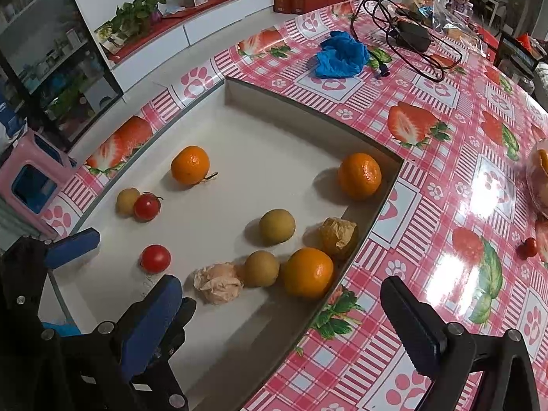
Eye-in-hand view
Q1. If the image were rotated by two quarter turns, would the cherry tomato at pixel (155,258) sit on the left or right?
A1. Right

Q2. On a centred gripper, which side is a bumper pad against the cherry tomato at pixel (155,258) least needed, left or right?
A2. Right

Q3. After rotating the image a quarter turn to the left, would the tan round fruit at pixel (261,264) sit above or below the orange at pixel (359,172)?
A3. Below

Q4. Rotate the picture so its left edge becomes the top. Is the orange at pixel (359,172) now above or below the tan round fruit at pixel (261,264)?
A4. Below

